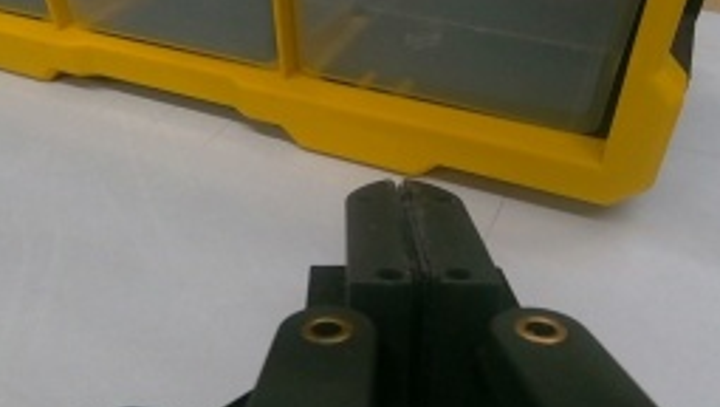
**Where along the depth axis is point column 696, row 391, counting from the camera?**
~16.2 cm

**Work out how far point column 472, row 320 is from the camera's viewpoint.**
~8.1 cm

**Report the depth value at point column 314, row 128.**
~23.7 cm

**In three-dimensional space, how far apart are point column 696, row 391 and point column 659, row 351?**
~1.4 cm

